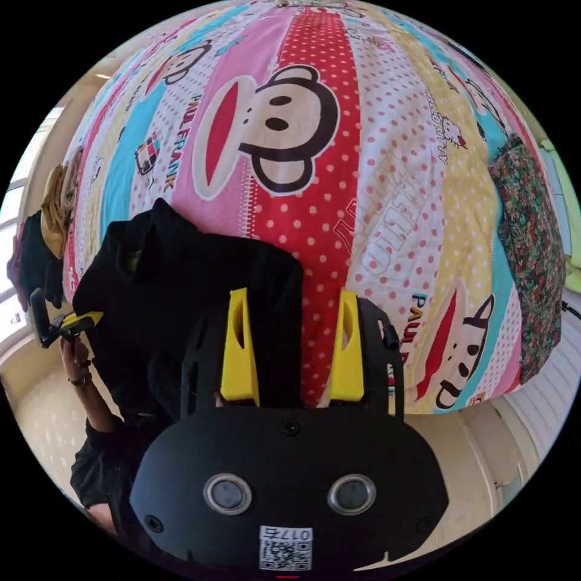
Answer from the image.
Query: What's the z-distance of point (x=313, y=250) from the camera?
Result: 0.150 metres
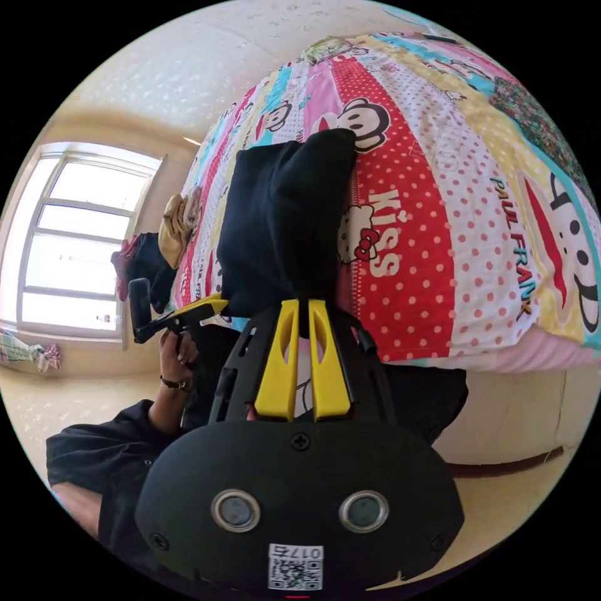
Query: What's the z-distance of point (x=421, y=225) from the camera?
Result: 0.144 metres
